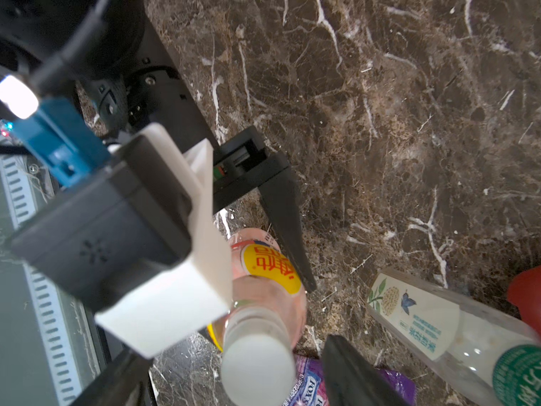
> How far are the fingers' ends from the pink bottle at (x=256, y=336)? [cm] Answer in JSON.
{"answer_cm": 1.6}
